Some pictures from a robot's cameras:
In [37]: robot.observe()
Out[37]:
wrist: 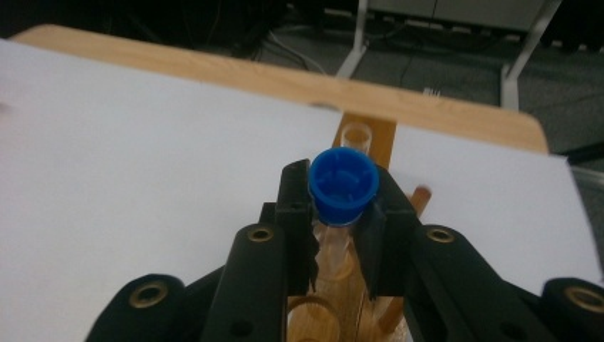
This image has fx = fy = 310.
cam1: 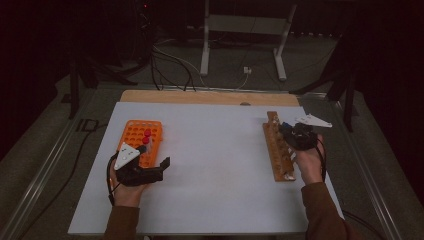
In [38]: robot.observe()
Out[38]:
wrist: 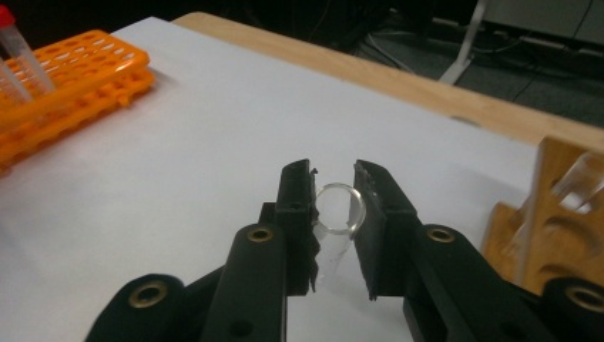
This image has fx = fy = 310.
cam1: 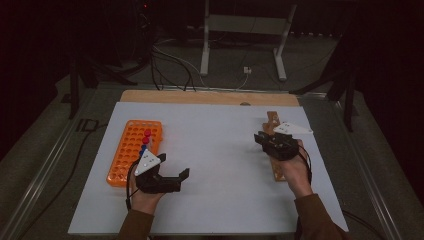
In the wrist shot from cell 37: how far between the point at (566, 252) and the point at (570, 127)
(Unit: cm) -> ~141.1 centimeters
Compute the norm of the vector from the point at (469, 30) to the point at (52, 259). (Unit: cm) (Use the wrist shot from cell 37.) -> ~211.4 centimeters
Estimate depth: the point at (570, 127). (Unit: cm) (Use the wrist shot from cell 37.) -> ~127.2 centimeters
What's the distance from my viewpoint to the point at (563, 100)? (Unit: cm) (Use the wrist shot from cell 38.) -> ~136.0 centimeters
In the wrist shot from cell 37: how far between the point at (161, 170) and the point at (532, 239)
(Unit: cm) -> ~31.8 centimeters
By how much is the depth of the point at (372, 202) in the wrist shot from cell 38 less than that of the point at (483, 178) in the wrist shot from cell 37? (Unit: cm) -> 19.6 centimeters
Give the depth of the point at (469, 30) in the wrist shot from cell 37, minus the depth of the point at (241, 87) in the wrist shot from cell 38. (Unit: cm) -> 137.2 centimeters
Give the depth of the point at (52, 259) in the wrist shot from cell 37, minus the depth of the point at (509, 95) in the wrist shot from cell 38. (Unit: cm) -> -117.0 centimeters
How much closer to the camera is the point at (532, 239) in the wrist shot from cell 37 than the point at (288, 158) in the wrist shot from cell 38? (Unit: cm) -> 6.8 centimeters
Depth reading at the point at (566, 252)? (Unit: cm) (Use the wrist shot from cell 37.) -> ~23.0 centimeters
